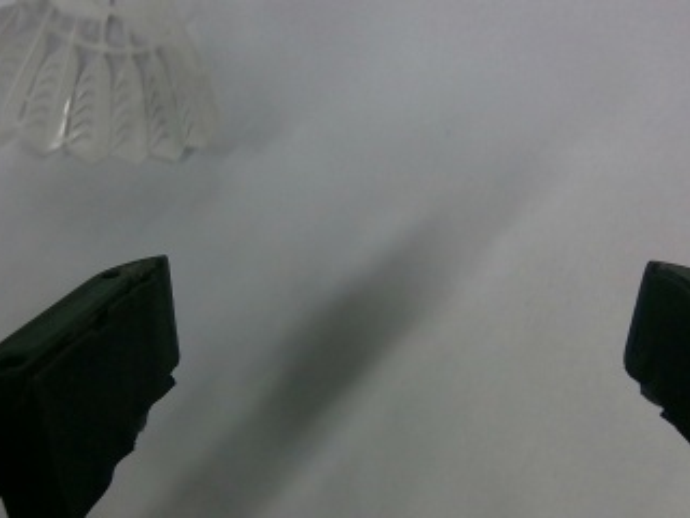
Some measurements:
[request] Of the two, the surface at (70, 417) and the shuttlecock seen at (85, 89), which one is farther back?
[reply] shuttlecock seen at (85, 89)
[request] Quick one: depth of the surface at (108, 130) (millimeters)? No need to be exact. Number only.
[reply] 145
